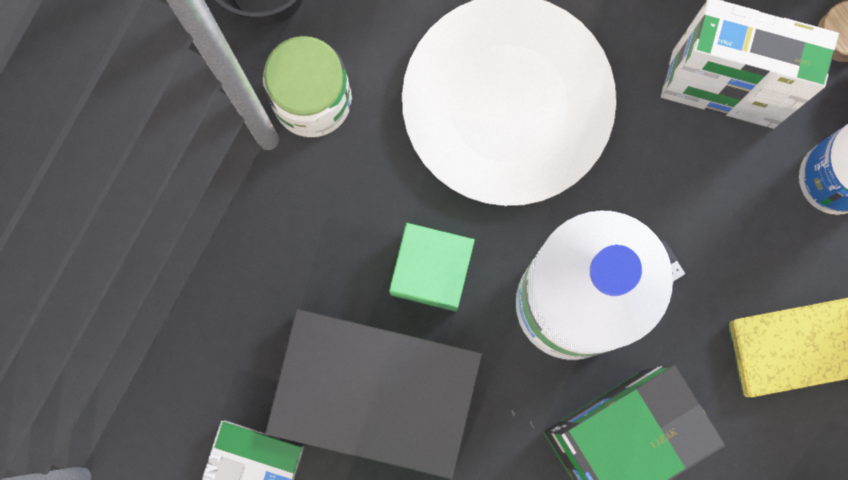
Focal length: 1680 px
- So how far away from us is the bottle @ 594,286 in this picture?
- The depth is 101 centimeters.
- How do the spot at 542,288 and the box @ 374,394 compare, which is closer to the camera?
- Should be the spot at 542,288.
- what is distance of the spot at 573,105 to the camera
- Maybe 131 centimeters.
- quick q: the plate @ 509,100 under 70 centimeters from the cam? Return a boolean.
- False
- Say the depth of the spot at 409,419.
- Approximately 125 centimeters.
